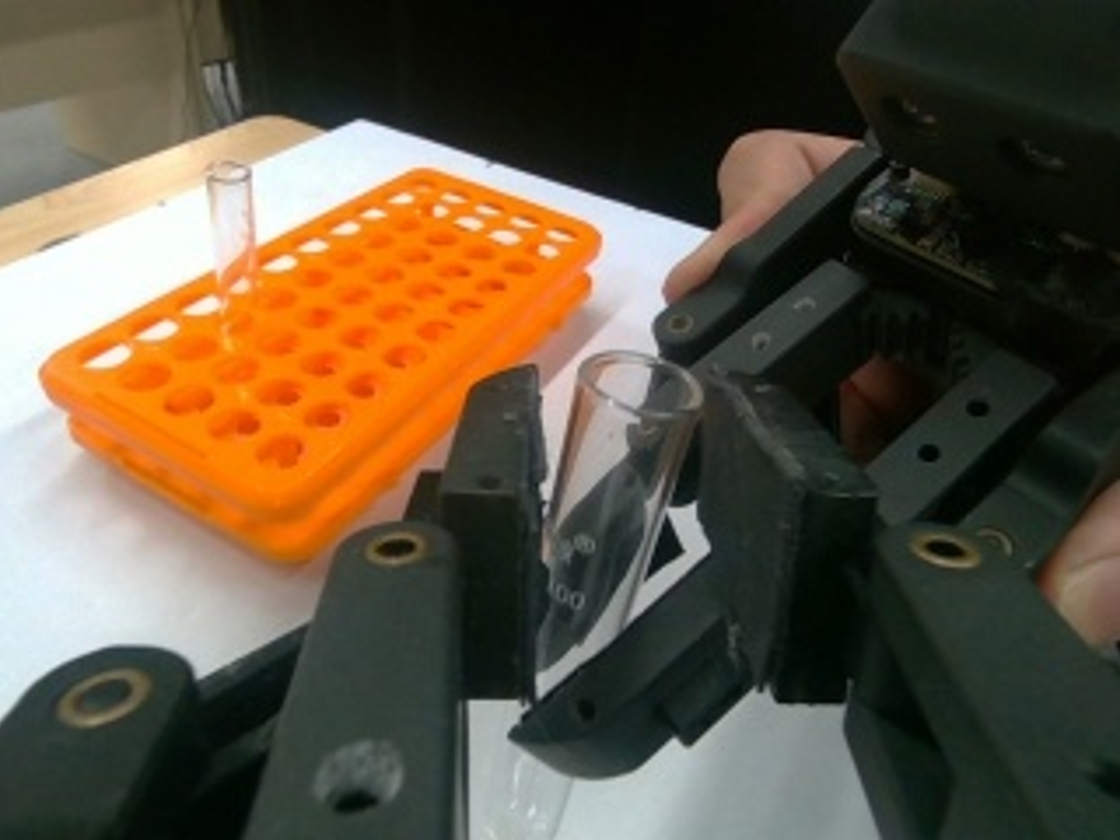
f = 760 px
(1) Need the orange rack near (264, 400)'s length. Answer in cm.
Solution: 24.1
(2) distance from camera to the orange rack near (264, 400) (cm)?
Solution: 28.2
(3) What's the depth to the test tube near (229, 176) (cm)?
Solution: 26.3
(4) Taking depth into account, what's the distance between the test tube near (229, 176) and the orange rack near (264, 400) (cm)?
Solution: 8.0
